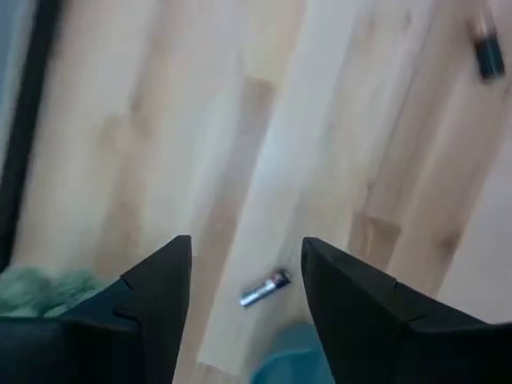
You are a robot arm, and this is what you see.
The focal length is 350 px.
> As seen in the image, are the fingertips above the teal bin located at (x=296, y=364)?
yes
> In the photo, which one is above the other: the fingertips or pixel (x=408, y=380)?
the fingertips
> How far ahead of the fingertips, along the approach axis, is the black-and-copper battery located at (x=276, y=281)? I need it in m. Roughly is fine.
0.17 metres
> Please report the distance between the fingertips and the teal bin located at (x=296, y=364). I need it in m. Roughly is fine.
0.25 metres
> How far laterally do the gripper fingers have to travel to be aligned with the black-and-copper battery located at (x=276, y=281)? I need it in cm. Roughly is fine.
4 centimetres right
